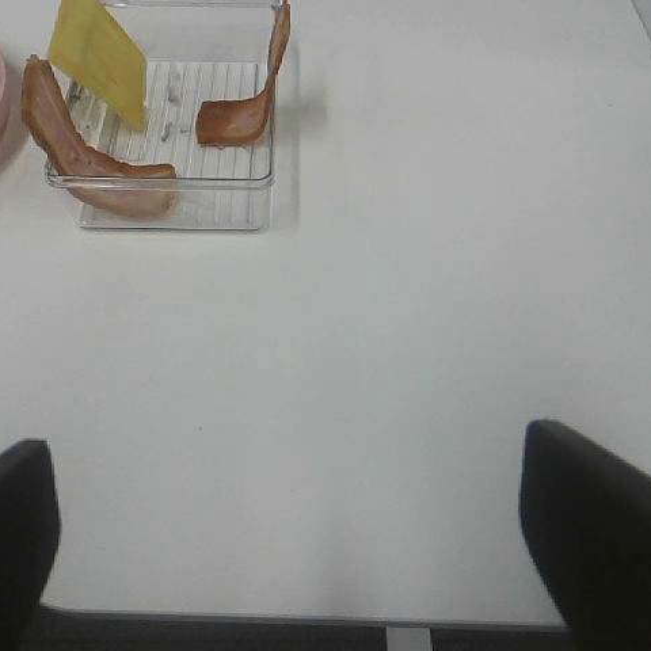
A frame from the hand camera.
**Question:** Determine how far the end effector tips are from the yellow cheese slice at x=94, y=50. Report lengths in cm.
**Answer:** Around 40.6 cm to the yellow cheese slice at x=94, y=50.

